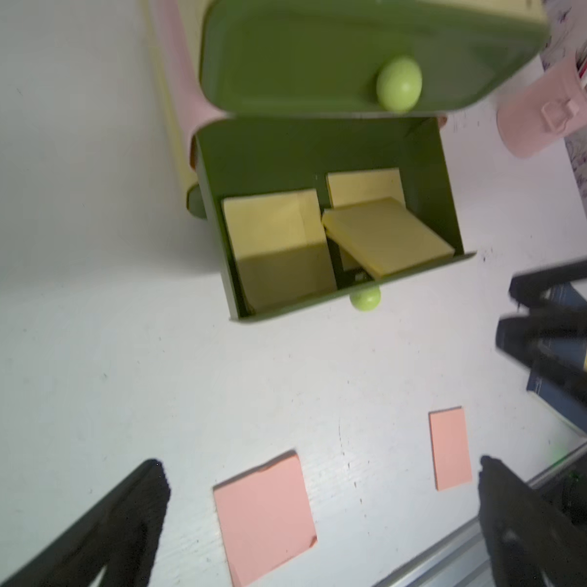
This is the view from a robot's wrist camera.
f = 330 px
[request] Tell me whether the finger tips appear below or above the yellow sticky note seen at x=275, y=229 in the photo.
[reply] below
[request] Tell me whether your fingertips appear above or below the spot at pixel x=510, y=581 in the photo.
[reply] above
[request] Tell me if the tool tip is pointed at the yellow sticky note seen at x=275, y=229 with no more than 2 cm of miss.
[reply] no
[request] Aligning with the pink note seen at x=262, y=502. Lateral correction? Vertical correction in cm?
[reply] 6.1 cm to the left; 19.9 cm down
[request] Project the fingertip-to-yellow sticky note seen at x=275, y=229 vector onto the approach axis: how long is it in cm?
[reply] 18.3 cm
